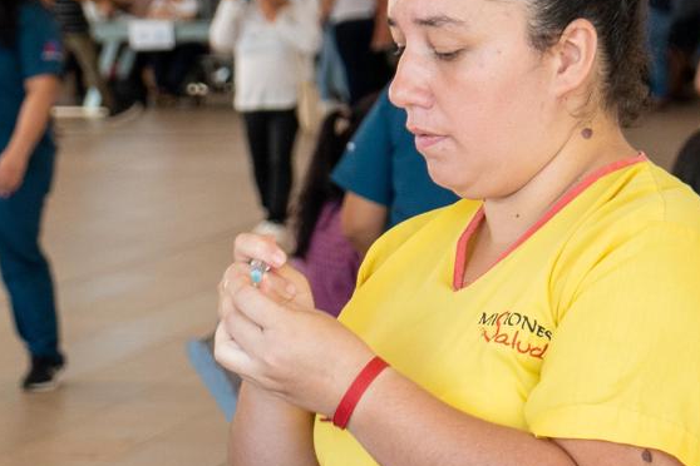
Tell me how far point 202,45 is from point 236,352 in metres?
16.9

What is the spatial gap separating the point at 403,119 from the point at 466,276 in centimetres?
210

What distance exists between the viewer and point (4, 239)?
258 inches

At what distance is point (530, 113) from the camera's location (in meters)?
1.54

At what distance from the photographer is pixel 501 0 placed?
1499mm

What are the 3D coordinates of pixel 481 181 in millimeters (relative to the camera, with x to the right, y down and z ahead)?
(108, -43, 1566)

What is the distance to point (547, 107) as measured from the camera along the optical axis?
154 cm

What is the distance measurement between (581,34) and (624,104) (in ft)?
0.41

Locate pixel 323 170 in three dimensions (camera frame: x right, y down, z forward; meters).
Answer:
(-0.06, -0.13, 4.13)

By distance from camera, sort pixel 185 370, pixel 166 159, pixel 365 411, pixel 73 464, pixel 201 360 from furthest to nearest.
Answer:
pixel 166 159, pixel 185 370, pixel 73 464, pixel 201 360, pixel 365 411

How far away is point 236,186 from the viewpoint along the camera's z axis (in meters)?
12.2

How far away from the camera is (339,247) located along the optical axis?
159 inches

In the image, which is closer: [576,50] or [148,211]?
[576,50]

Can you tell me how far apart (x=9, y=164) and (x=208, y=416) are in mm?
1077

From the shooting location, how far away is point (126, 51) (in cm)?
1798

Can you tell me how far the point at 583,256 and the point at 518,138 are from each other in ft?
0.40

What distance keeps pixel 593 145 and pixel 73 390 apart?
17.8ft

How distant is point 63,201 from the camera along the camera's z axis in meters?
11.7

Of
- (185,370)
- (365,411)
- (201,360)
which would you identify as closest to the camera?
(365,411)

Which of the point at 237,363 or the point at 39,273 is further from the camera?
the point at 39,273

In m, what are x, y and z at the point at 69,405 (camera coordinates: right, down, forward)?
(-0.97, 0.60, 6.63)

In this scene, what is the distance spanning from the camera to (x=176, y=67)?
18.3m

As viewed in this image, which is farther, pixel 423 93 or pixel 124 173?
pixel 124 173
